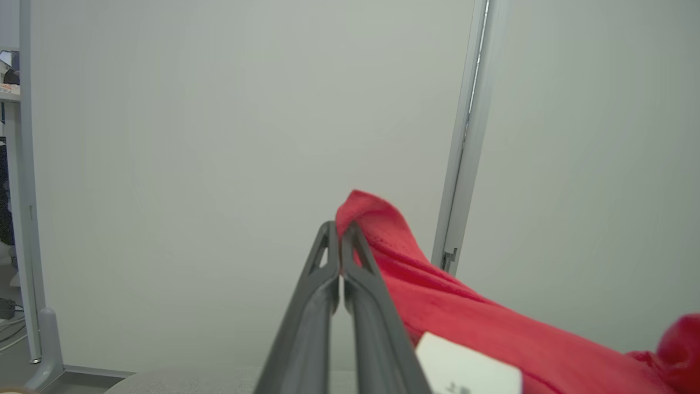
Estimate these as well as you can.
**Question:** Please verify whether the lens is less than 10 in from the spot at (236, 94). Return a boolean.
**Answer:** false

**Question:** Tell me how far into the scene the spot at (439, 249) sits, measured from the camera. I need it in inches.
**Answer:** 28.3

**Question:** Depth to the spot at (577, 72), please. I need it in inches.
**Answer:** 25.7

